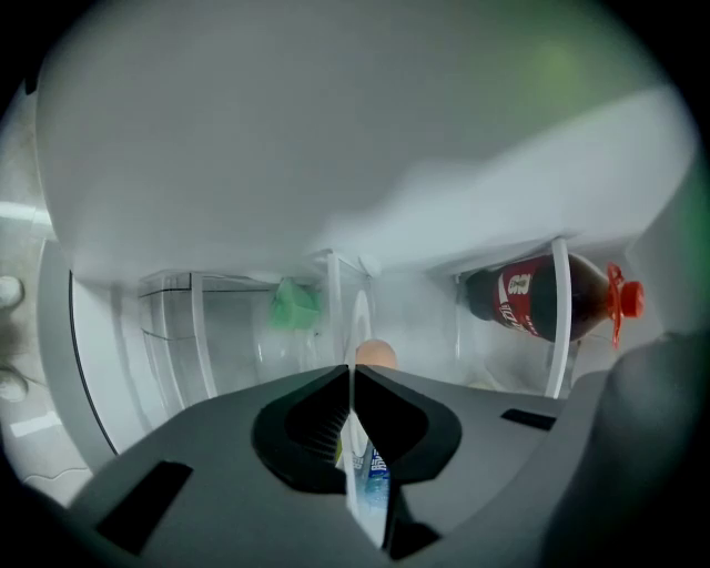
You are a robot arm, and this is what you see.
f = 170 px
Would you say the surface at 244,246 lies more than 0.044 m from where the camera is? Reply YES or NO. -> YES
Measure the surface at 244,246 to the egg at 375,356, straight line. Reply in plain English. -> approx 0.133 m
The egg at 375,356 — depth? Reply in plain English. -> Its depth is about 0.130 m.
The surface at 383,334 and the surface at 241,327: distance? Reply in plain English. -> roughly 0.347 m
